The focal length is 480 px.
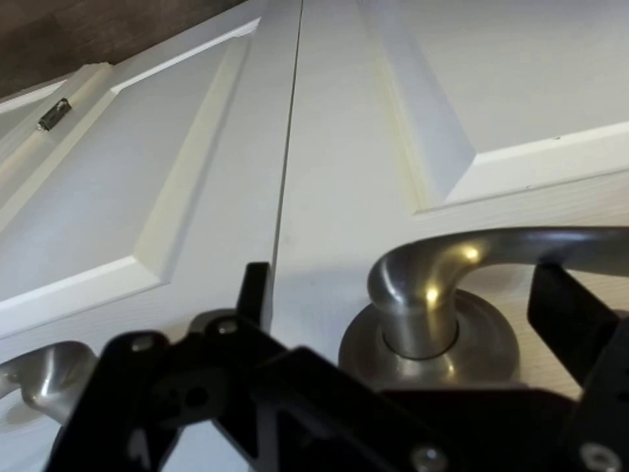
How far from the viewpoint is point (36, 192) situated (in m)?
0.560

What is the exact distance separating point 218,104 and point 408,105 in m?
0.246

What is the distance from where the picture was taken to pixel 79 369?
187 millimetres

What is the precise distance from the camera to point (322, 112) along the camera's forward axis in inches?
15.90

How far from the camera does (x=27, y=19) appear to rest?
39.14 inches

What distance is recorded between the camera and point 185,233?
33.5 centimetres

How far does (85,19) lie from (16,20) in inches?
5.63

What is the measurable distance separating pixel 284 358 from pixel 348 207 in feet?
0.632

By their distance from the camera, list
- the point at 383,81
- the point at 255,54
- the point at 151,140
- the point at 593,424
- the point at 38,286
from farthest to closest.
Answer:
the point at 255,54 > the point at 151,140 > the point at 383,81 > the point at 38,286 > the point at 593,424

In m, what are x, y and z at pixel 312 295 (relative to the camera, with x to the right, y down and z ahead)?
(-0.001, 0.029, 0.234)

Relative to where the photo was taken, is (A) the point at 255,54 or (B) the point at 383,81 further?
(A) the point at 255,54

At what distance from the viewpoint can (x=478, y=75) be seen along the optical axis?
36.4 centimetres

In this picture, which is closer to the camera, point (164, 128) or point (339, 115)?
point (339, 115)

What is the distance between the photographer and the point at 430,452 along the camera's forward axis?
0.070 meters

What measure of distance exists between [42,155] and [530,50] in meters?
0.641

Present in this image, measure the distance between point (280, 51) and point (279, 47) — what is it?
0.074 feet

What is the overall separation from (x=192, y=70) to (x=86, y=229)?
37.9 cm

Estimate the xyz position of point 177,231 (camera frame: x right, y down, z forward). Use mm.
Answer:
(-98, -3, 342)

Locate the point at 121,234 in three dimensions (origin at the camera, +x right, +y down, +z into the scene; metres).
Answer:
(-0.149, -0.001, 0.370)

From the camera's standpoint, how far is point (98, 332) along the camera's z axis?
0.926 feet

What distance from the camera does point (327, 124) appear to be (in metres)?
0.382

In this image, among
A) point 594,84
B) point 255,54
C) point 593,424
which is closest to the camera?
point 593,424

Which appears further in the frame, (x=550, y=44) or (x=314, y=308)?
(x=550, y=44)
